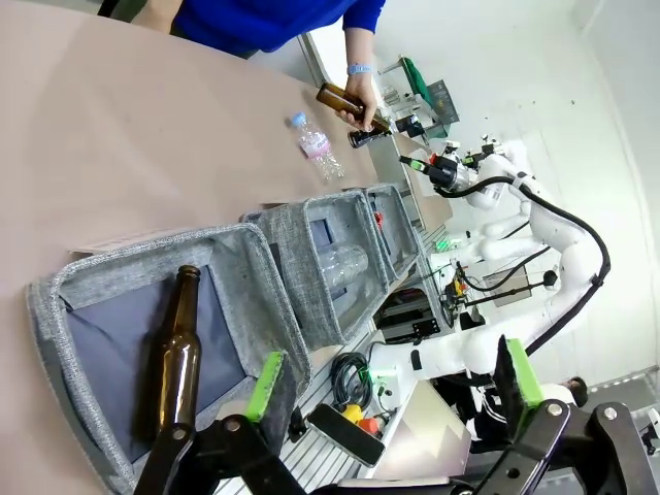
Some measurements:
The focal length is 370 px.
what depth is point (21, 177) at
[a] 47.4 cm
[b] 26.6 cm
[b] 26.6 cm
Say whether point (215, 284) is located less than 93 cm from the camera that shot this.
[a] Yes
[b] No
[a] Yes
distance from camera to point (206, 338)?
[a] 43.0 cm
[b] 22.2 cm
[a] 43.0 cm
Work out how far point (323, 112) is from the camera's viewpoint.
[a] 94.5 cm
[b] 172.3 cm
[a] 94.5 cm
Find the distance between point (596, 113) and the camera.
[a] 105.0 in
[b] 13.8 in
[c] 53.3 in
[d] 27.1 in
[a] 105.0 in
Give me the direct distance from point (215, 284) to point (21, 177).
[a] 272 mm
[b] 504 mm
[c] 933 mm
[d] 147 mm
[a] 272 mm
